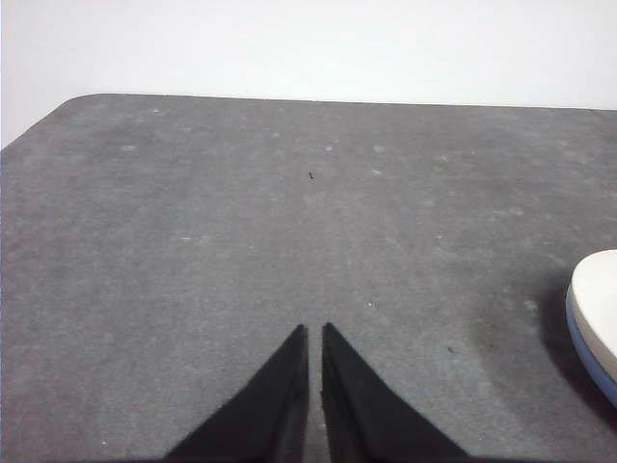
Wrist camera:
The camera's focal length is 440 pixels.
The spot at pixel x=477, y=129 appears at a camera distance of 64cm.
Between the spot at pixel x=65, y=365 and the spot at pixel x=170, y=25, the one lying at greater depth is the spot at pixel x=170, y=25.
From the lens, the blue plate near x=590, y=363 is about 25cm away.
The distance between the lens and the white plate near x=601, y=309 is 26cm.
In camera coordinates, the spot at pixel x=234, y=54 has a depth of 67cm.
Along the camera's viewing axis, the spot at pixel x=22, y=106 is 68cm out.
The blue plate near x=590, y=363 and the white plate near x=601, y=309 are 4cm apart.
